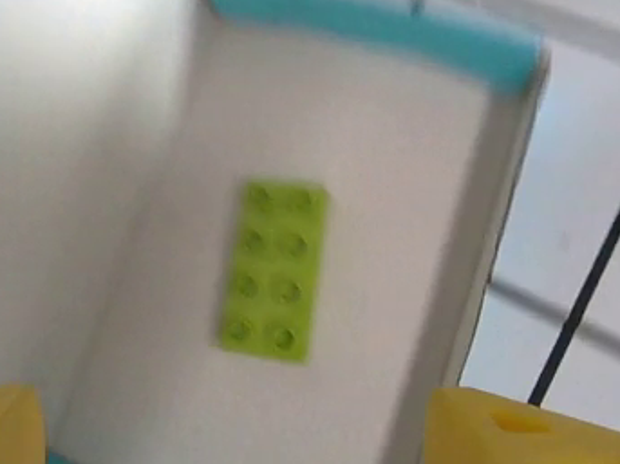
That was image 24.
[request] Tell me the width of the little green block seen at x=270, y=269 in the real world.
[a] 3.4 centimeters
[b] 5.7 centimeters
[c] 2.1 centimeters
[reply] [a] 3.4 centimeters
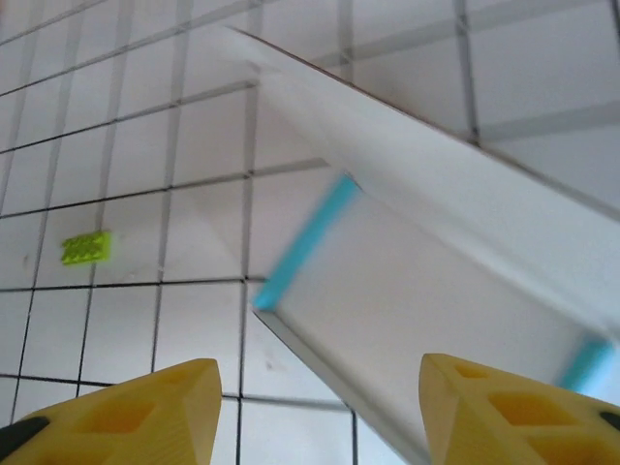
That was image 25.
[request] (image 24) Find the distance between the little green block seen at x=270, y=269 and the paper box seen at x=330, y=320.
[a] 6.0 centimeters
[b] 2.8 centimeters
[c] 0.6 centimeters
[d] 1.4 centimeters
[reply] [b] 2.8 centimeters
